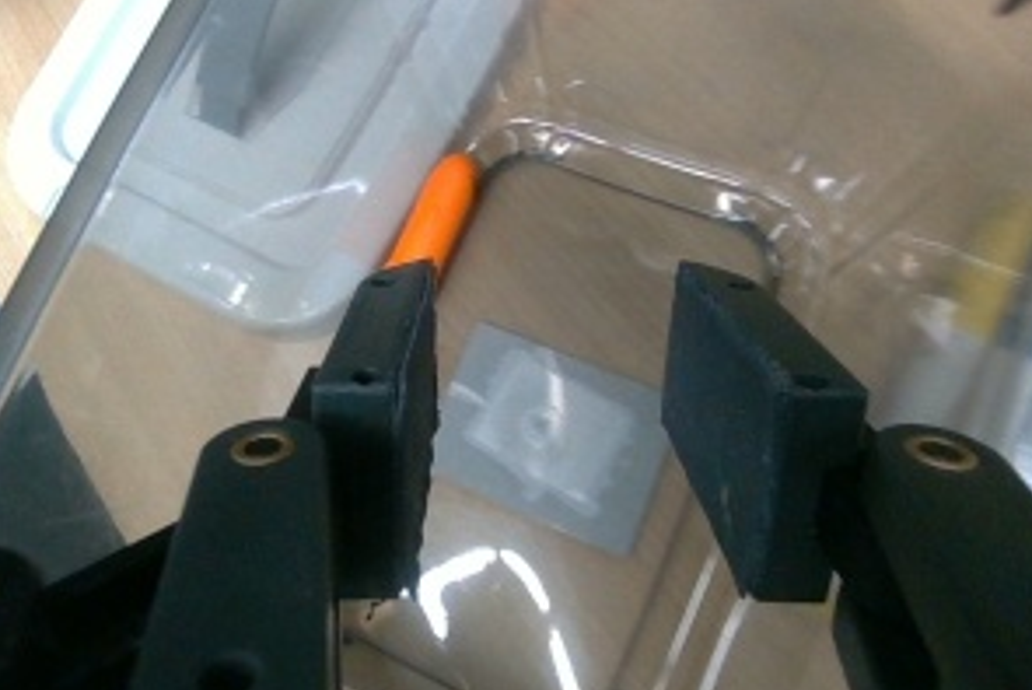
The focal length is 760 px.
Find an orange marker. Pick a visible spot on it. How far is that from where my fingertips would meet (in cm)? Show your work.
Where the fingertips would meet: at (538, 334), depth: about 11.2 cm
Orange marker: at (435, 218), depth: about 24.9 cm
Forward = object depth - fingertip depth = 24.9 - 11.2 = 13.7 cm
Right of the fingertips: about -2.3 cm
Down from the fingertips: about -3.0 cm
Total distance = sqrt(forward^2 + right^2 + down^2) = sqrt(13.7^2 + (-2.3)^2 + (-3.0)^2) = 14.2 cm
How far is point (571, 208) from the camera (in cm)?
25.8
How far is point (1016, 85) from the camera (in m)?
0.242
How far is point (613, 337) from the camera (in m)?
0.244
